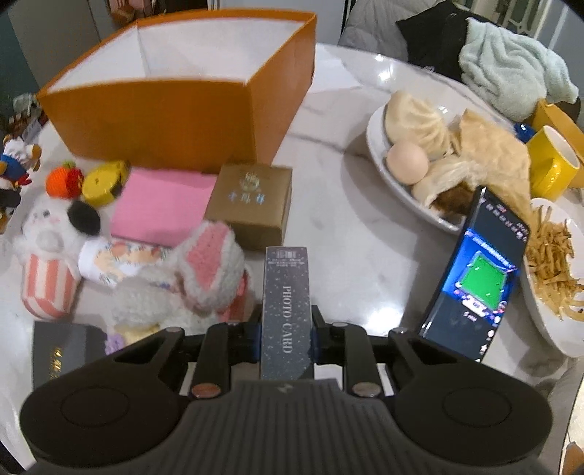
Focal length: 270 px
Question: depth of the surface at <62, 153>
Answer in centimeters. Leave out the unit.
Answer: 31.6

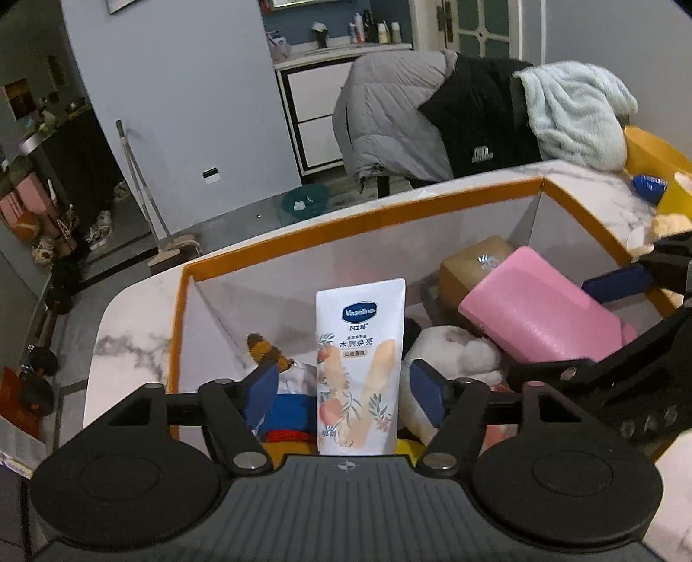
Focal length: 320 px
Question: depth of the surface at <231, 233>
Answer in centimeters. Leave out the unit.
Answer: 151.0

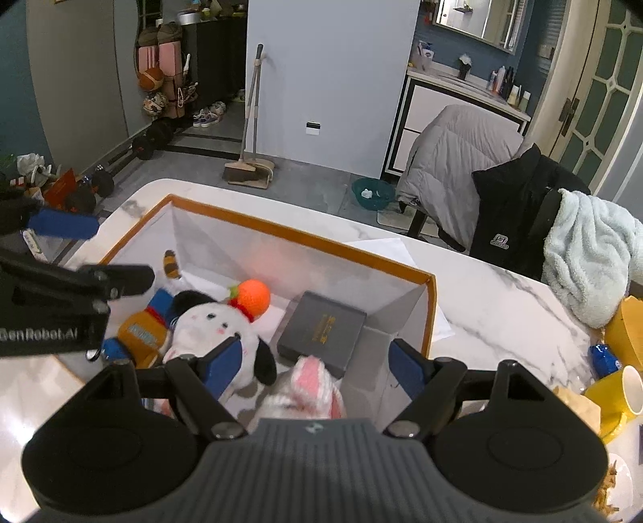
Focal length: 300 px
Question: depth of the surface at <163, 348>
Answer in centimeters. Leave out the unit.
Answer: 26.7

